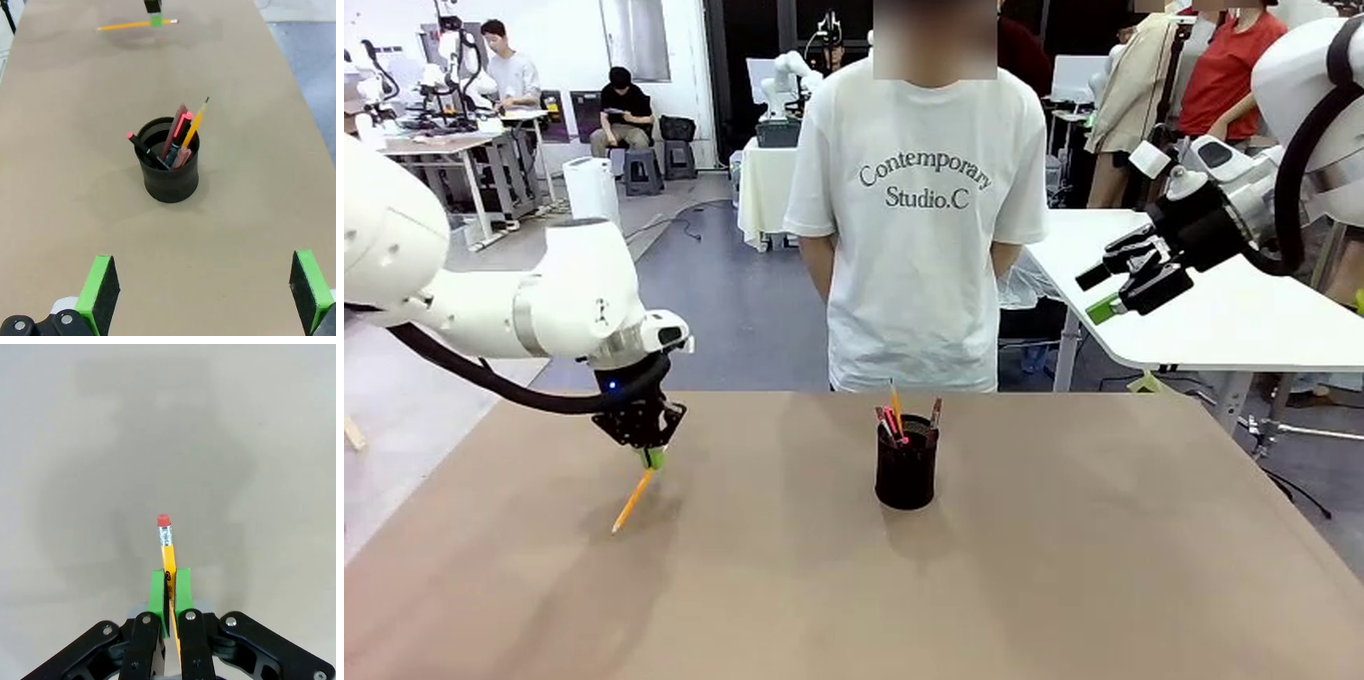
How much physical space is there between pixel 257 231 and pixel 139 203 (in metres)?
0.18

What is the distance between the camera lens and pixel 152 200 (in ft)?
1.59

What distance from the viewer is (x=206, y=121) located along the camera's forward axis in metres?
0.55

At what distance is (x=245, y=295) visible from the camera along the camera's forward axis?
40.6cm

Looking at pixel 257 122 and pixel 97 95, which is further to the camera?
pixel 97 95

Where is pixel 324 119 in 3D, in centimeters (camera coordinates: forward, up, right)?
(169.6, 27.7, 88.1)

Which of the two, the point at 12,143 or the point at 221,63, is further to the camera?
the point at 221,63

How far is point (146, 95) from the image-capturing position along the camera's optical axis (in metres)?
0.59

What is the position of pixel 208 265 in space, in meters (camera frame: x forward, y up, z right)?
(0.430, -0.133, 0.053)

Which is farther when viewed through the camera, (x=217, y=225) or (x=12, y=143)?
(x=12, y=143)

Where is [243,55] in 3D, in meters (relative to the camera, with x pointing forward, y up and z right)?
(0.625, 0.228, 0.149)

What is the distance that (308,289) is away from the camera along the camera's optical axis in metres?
0.10

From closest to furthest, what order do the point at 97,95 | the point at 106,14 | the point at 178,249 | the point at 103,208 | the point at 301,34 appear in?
1. the point at 178,249
2. the point at 103,208
3. the point at 97,95
4. the point at 106,14
5. the point at 301,34

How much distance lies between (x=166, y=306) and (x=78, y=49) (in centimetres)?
54.8

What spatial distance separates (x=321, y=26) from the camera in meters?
2.12

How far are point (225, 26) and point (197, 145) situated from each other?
15.60 inches

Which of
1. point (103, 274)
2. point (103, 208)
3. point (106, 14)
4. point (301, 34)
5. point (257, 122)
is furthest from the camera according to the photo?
point (301, 34)

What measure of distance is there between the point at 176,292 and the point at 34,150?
33.8 centimetres

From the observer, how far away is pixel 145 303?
1.350 feet

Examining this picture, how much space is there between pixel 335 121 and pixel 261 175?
1467mm

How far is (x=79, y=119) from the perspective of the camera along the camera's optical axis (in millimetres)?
571

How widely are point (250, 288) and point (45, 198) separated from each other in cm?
33.7

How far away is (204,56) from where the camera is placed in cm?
63.0
